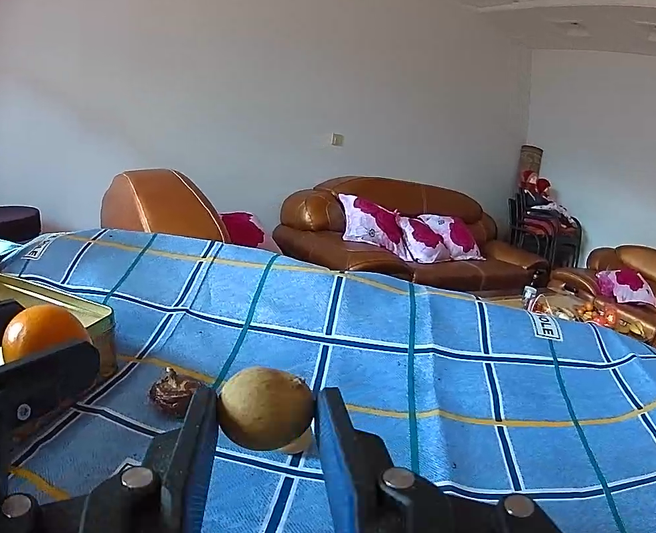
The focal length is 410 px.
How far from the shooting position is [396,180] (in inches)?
122.18

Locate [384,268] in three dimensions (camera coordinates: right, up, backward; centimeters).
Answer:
(31.8, -0.9, -226.9)

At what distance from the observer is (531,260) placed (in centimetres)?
318.5

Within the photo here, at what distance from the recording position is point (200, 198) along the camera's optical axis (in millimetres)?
1417

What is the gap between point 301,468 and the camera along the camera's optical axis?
23.1 centimetres

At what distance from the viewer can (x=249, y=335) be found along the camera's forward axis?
0.370 metres

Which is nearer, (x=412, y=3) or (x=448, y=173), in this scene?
(x=412, y=3)

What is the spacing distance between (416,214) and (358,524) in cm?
308.2

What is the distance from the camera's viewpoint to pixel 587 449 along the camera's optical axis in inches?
10.14

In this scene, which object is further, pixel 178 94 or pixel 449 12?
pixel 449 12

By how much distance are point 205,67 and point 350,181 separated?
4.195ft

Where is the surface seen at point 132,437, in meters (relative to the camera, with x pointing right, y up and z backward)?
(-0.123, -0.110, -0.222)

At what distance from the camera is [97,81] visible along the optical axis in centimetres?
200.5

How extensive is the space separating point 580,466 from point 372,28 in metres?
3.311

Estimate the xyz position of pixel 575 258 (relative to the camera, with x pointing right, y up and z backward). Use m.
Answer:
(2.519, 0.122, -3.582)

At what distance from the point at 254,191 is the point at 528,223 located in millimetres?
2611

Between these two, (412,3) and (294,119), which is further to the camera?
(412,3)

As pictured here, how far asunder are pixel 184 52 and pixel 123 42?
0.407m

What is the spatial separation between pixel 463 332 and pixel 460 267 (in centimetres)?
241.4

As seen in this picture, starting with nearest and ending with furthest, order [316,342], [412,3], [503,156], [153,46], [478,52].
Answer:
[316,342] → [153,46] → [412,3] → [478,52] → [503,156]

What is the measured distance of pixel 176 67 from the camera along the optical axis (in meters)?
2.238

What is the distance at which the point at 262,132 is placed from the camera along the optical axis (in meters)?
2.652

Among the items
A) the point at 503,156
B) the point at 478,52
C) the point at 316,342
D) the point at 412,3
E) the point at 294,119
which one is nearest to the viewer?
the point at 316,342
